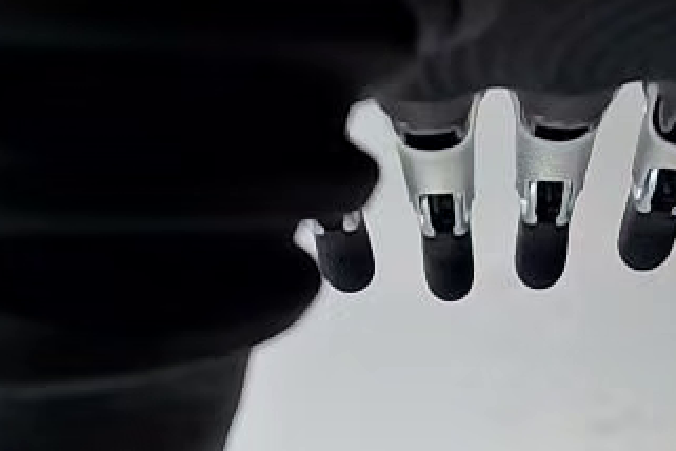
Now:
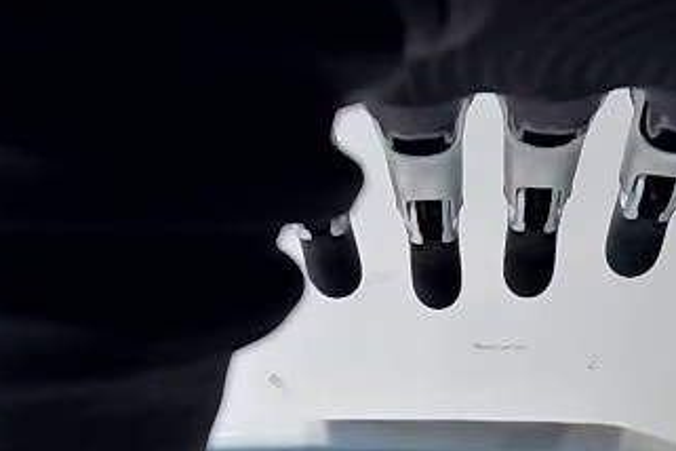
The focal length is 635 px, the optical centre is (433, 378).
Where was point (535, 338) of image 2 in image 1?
[648, 391]
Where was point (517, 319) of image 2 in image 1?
[626, 382]
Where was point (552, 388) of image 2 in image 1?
out of view
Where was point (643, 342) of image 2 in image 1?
out of view
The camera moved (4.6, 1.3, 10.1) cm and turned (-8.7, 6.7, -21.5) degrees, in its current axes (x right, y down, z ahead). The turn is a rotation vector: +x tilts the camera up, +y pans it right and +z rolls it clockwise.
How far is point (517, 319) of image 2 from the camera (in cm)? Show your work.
Match in image 1: (626, 382)
Lens distortion: small
Without the rotation = (626, 382) rotated by (8.7, -6.7, 21.5) degrees = (552, 344)
Shift in x = 552 - 517 = 35 px
Pixels from centre = 552 - 433 = 119 px
Depth = (focal length × move right - pixels from centre × move ahead) / shift = (635 × 4.6 - 119 × 10.1) / 35 = (2921 - 1201.9) / 35 = 1719.1 / 35 = 49.1 cm
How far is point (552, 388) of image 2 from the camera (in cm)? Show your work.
Match in image 1: out of view, so can't triangulate
Estimated depth ≈ 49.8 cm
